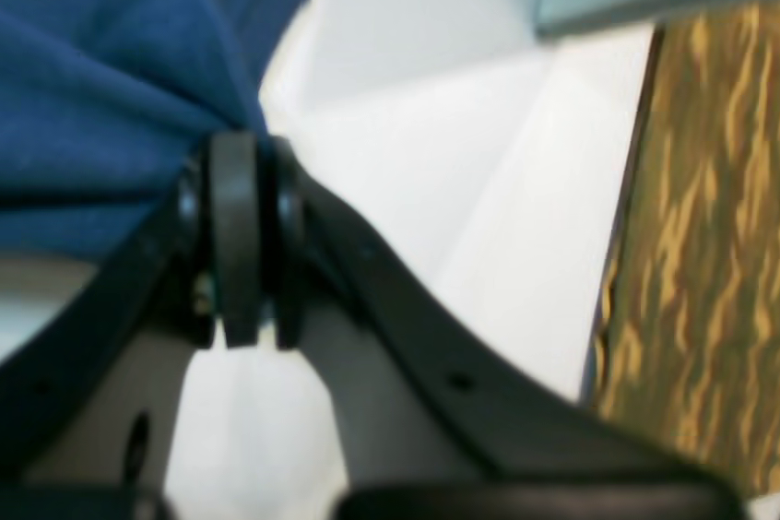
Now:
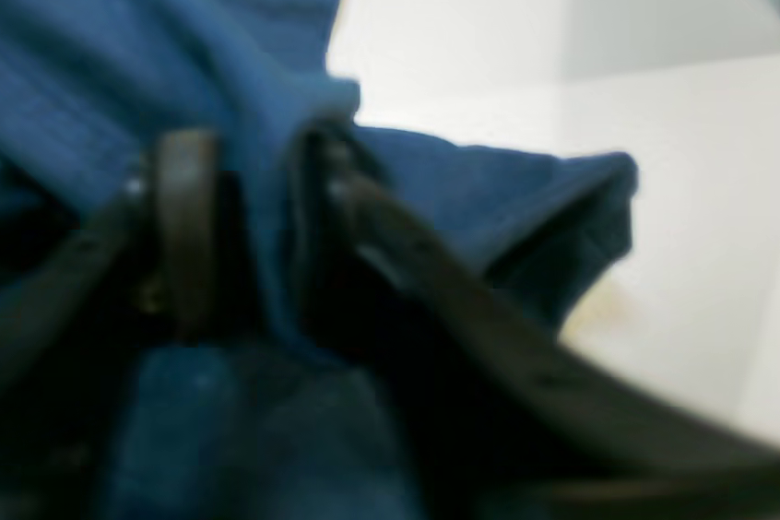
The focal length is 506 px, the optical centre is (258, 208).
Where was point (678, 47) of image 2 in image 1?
[422, 65]
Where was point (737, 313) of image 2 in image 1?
hidden
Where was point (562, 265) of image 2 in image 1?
hidden
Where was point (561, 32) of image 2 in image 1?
[313, 62]
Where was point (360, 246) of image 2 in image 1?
on the gripper
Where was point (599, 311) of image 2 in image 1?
hidden
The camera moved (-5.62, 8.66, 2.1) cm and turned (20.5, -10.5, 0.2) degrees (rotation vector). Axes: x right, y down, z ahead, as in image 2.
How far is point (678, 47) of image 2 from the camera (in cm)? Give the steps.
Match in image 1: (422, 65)
Lens distortion: small
Corrected for the turn = (422, 65) rotated by (-20.5, 10.5, -0.2) degrees = (524, 246)
Parallax in y = 246 − 47 = 199 px
Pixels from centre = 246 − 208 = 38 px
Depth = (focal length × move down − pixels from centre × move ahead) / parallax = (506 × 8.66 − 38 × 2.1) / 199 = (4381.96 − 79.8) / 199 = 4302.16 / 199 = 21.6 cm
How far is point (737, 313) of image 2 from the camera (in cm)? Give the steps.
Match in image 1: hidden, so can't triangulate
Estimated depth ≈ 18.3 cm
